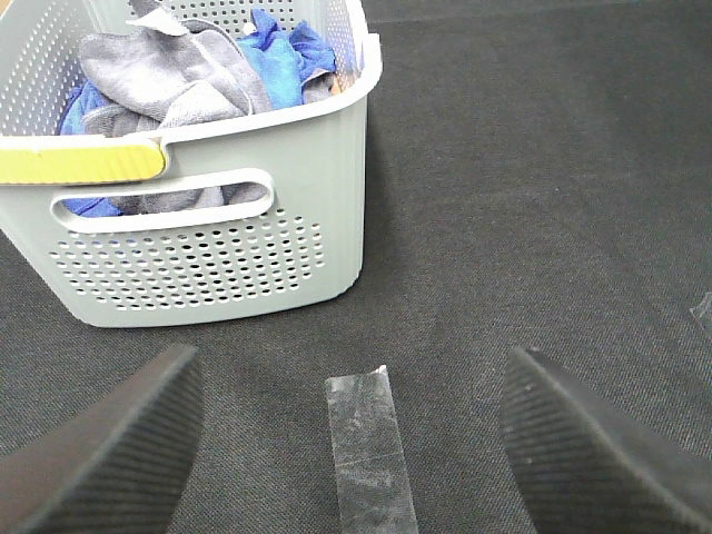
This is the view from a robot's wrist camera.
(1) Suppose two grippers wait at opposite side edges of the image. Which one, left or right, has the longer reach to the yellow handle? Answer in JSON.
Solution: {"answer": "right"}
(2) Left or right: which direction should I push the yellow handle to close its gap with the photo's centre line? Answer in JSON.
Solution: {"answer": "right"}
